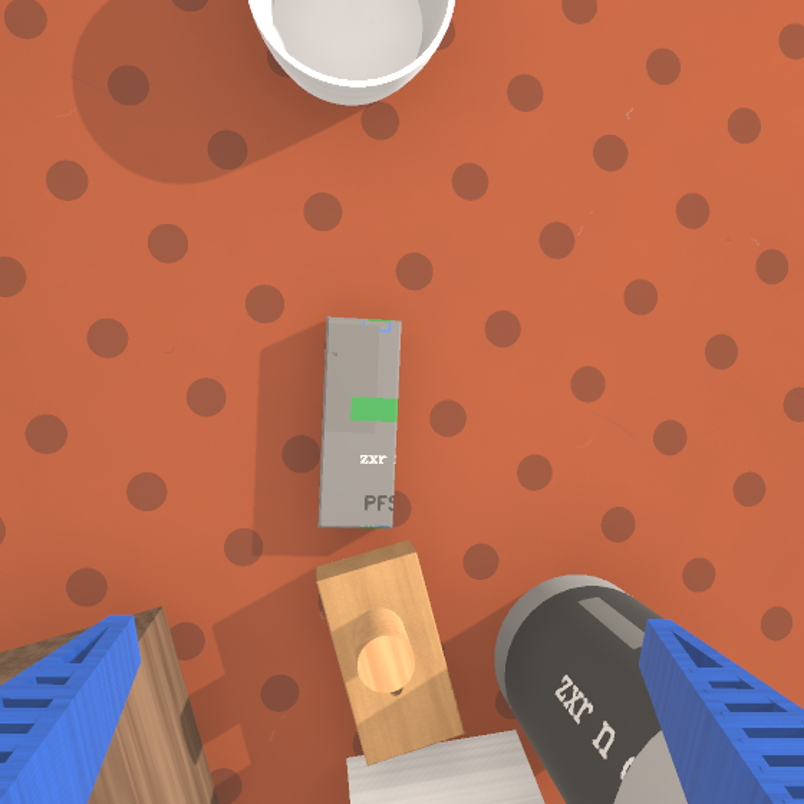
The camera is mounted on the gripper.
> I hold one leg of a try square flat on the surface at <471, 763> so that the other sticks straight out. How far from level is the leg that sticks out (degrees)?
About 16 deg
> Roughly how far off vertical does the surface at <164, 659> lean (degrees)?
About 0 deg
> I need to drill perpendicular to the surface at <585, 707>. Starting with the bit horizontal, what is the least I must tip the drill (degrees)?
About 0 deg
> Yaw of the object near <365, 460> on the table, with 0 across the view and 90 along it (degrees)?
About 87 deg
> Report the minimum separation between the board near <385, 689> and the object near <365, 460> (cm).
About 0.9 centimetres
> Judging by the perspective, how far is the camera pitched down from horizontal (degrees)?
About 83 deg
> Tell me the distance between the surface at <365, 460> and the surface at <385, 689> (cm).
About 7.5 centimetres
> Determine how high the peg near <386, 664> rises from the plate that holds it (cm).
About 2.6 centimetres
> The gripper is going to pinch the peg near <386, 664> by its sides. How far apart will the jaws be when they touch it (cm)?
About 1.8 centimetres
